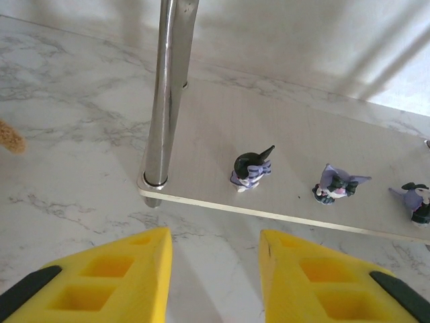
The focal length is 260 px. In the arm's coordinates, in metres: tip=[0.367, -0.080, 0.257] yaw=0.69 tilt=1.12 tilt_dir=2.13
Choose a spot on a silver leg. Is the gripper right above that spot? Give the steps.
Silver leg: pixel (168, 94)
Spot straight below the gripper: (158, 303)
Error right in the image: about -0.025 m (as if seen from straight overhead; perspective puts the point's pixel right of the landing spot)
Error up in the image: about 0.109 m
Image right, in the arm's axes = (cos(yaw), sin(yaw)) = (cos(0.69), sin(0.69)) = (0.771, 0.637)
Image up, in the arm's axes = (-sin(yaw), cos(yaw)) = (-0.637, 0.771)
Move = error right * image right + error up * image up = -0.025 * (0.771, 0.637) + 0.109 * (-0.637, 0.771) = (-0.089, 0.068) m
New position = tip + move = (0.367, -0.080) + (-0.089, 0.068) = (0.278, -0.012) m
Distance to move = sqrt((-0.089)^2 + 0.068^2) = 0.112 m
Lined up (within 0.02 m)? 0.112 >= 0.02, so no
